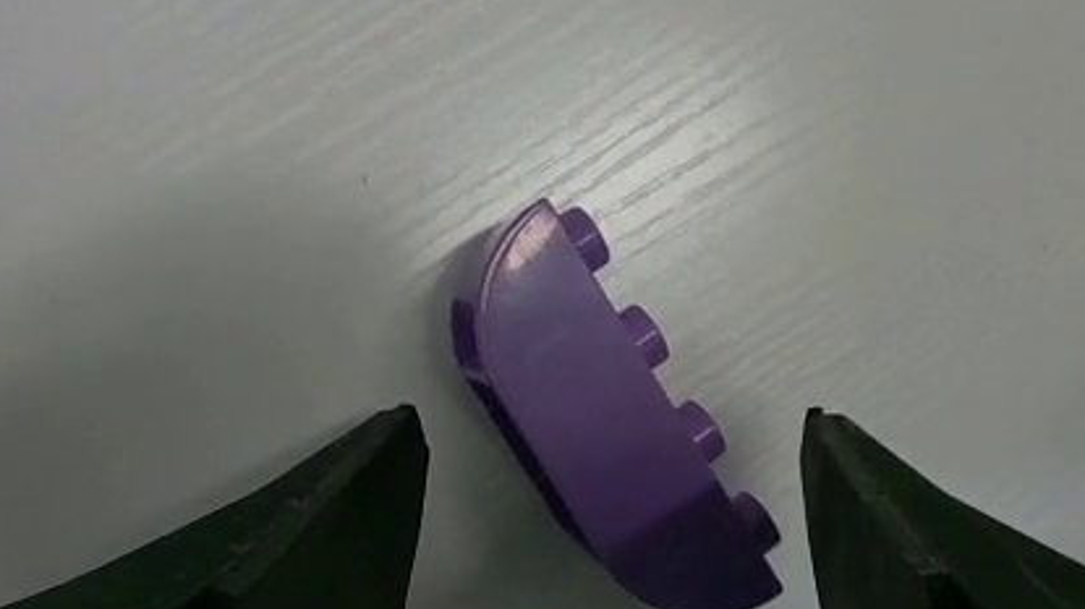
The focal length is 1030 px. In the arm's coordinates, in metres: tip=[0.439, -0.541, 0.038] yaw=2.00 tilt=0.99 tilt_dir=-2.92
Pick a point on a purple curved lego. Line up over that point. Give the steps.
Purple curved lego: pixel (607, 422)
Spot straight below the gripper: (609, 432)
Gap right in the picture ≈ -0.004 m
Gap up in the picture ≈ 0.002 m
Picture right, in the arm's axes = (cos(yaw), sin(yaw)) = (cos(2.00), sin(2.00)) = (-0.416, 0.909)
Picture up, in the arm's axes = (-sin(yaw), cos(yaw)) = (-0.909, -0.416)
Move = gap right × picture right + gap up × picture up = -0.004 × (-0.416, 0.909) + 0.002 × (-0.909, -0.416) = (0.000, -0.004) m
New position = tip + move = (0.439, -0.541) + (0.000, -0.004) = (0.439, -0.545) m
Distance to move = √(0.000² + (-0.004)²) = 0.004 m
Lined up already (within 0.02 m)? 0.004 < 0.02, so yes
